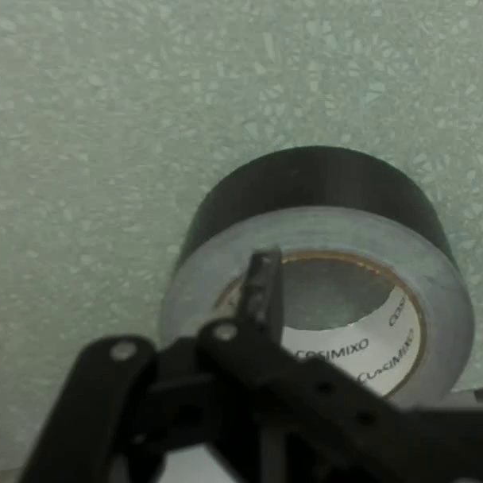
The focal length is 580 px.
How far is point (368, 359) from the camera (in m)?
0.255
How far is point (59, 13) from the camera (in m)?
0.210
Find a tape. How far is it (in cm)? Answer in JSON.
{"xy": [320, 202], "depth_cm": 19.5}
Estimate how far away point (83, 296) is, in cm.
27.0
